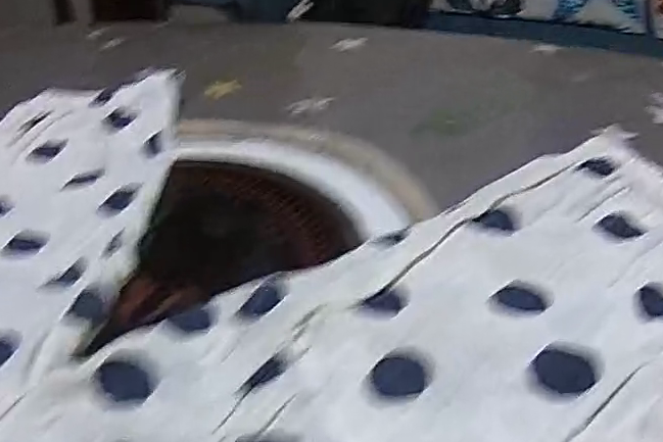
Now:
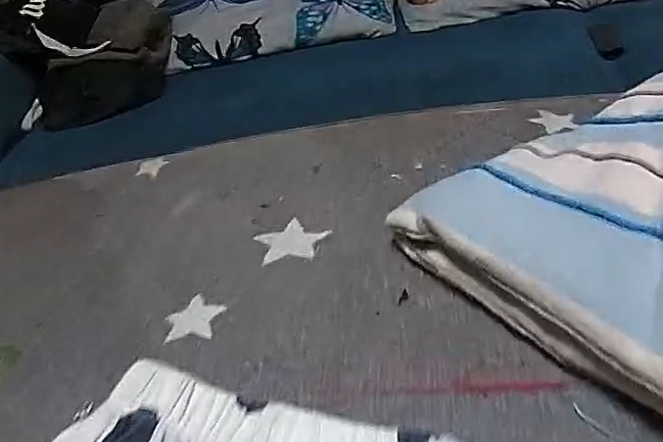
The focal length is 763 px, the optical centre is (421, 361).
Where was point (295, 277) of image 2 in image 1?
out of view
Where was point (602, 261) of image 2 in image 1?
out of view
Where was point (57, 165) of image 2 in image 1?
hidden
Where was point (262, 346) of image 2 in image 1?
out of view
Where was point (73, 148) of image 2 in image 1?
hidden
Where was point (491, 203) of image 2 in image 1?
out of view
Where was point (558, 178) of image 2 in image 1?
out of view
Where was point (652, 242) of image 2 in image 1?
out of view
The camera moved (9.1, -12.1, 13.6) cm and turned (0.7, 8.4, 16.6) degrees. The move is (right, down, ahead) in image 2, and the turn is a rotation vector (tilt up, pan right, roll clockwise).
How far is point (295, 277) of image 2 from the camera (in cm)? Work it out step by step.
Match in image 1: out of view, so can't triangulate
Estimated depth ≈ 28.2 cm
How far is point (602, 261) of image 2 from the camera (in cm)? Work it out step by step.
Match in image 1: out of view, so can't triangulate
Estimated depth ≈ 21.7 cm
